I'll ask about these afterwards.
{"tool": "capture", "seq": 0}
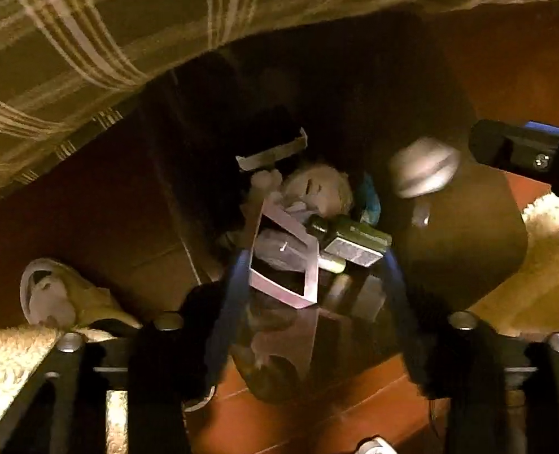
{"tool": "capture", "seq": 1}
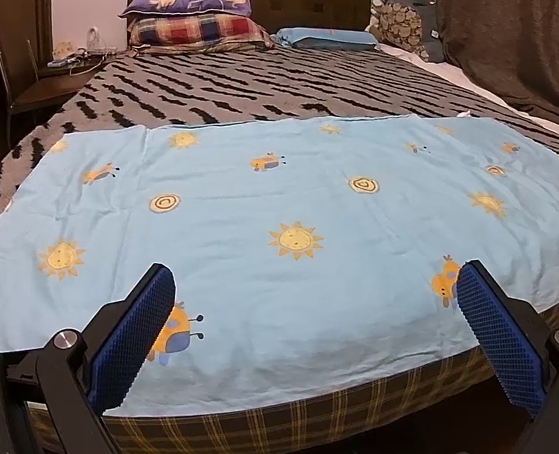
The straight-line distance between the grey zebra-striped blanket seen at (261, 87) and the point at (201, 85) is 205 mm.
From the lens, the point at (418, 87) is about 1081 mm away.
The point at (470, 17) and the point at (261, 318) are 1623 mm apart.
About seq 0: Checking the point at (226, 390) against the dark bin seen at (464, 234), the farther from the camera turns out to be the point at (226, 390).
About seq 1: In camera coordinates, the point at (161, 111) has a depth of 785 mm.
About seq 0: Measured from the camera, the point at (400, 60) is 193 mm away.
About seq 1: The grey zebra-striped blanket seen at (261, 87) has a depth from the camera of 966 mm.
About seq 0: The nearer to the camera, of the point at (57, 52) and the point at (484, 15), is the point at (57, 52).
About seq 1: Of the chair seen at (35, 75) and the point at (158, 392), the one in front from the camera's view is the point at (158, 392).
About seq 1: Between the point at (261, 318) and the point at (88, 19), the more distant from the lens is the point at (88, 19).
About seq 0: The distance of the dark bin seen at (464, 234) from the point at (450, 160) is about 46 mm.
